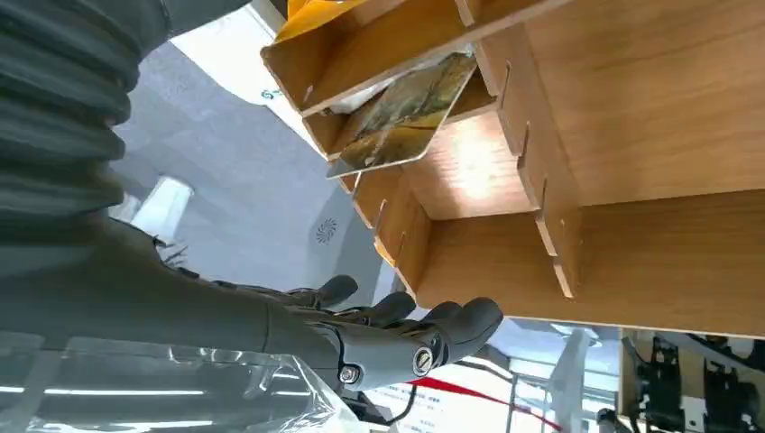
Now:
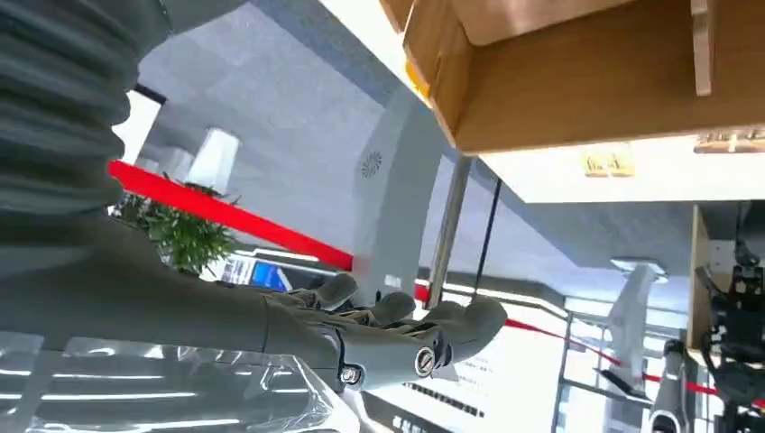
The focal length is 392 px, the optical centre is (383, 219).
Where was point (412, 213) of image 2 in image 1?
[363, 280]
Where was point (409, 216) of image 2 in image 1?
[359, 284]
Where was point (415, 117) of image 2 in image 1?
hidden
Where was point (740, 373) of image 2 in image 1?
out of view
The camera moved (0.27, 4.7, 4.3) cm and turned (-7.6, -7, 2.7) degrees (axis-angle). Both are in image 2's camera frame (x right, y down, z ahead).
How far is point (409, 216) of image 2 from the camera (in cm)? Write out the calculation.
In image 1: (359, 284)
Lens distortion: small
With the camera's turn undone = (359, 284) rotated by (7.6, 7, -2.7) degrees = (409, 231)
Disparity in y = 231 - 216 = 15 px
Pixels from centre = 231 - 219 = 12 px
Depth = (focal length * move down - pixels from centre * move ahead) / disparity = (392 * 4.7 - 12 * 4.3) / 15 = (1842.4 - 51.6) / 15 = 1790.8 / 15 = 119.4 cm
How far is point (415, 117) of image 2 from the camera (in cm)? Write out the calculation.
In image 1: hidden, so can't triangulate
Estimated depth: about 127.5 cm
